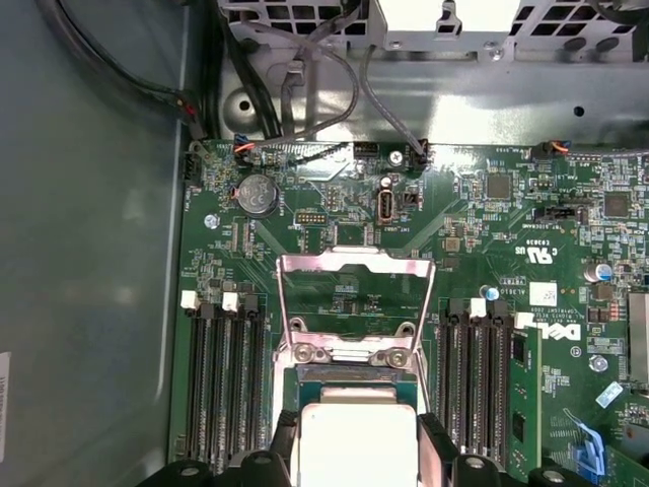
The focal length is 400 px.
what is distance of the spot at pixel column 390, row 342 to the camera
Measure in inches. 7.6 inches
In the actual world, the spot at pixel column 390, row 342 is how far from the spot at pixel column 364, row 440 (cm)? 6.0 centimetres
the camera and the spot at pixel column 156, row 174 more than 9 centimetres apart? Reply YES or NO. YES
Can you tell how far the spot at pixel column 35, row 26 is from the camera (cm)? 11.2 centimetres
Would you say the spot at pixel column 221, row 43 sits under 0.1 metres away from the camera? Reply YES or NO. NO
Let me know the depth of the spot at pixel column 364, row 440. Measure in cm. 14.1 centimetres
